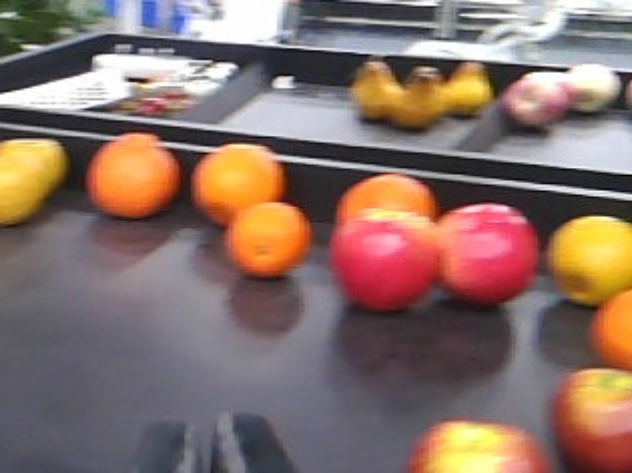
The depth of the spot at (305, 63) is 1910 mm.
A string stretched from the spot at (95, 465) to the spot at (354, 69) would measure 1382 mm.
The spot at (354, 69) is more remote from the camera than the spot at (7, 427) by 1247 mm.
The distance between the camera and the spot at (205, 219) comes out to 1132 mm.
